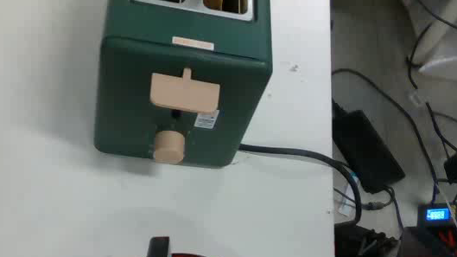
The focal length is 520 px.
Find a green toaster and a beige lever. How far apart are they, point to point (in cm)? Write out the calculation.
Green toaster: at (186, 64), depth ≈ 36.8 cm
Beige lever: at (184, 94), depth ≈ 36.7 cm
Difference across the image ≈ 2.1 cm
Depth difference = 36.8 − 36.7 = 0.1 cm
Distance = √(difference across the image² + depth difference²) = √(2.1² + 0.1²) = 2.1 cm
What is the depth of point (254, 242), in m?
0.486
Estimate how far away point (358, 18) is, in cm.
150.8
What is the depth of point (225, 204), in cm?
49.8
